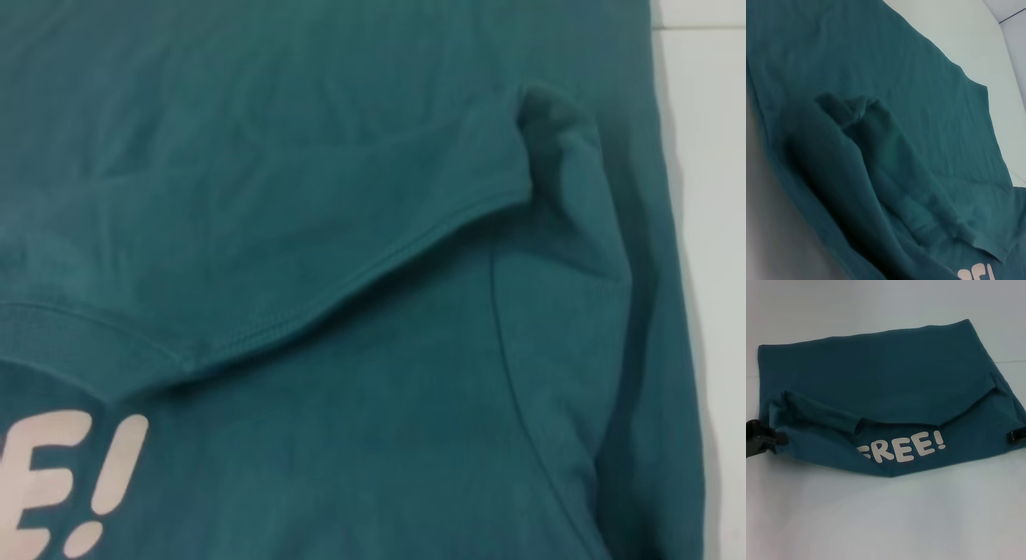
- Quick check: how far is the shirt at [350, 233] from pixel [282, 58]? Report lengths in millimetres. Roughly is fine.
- 111 millimeters
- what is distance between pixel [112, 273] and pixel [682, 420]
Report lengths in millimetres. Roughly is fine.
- 220 millimeters
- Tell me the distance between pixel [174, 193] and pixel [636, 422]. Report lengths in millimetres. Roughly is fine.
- 207 millimeters
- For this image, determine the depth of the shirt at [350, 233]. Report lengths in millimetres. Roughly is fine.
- 274 millimeters
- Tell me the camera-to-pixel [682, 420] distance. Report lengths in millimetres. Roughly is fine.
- 214 millimeters
